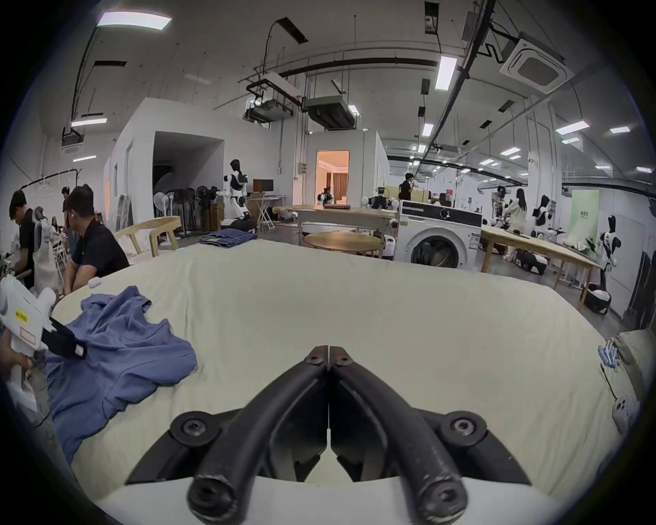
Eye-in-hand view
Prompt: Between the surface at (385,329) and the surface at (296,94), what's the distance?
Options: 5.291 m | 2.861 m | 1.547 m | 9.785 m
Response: 5.291 m

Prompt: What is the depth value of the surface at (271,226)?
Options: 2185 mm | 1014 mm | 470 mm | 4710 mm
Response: 4710 mm

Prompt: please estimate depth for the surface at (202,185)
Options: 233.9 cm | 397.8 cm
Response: 397.8 cm

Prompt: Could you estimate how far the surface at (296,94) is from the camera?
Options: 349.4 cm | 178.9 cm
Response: 349.4 cm

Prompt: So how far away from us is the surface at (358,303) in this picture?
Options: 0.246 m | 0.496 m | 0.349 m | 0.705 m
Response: 0.496 m

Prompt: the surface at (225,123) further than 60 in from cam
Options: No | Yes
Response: Yes

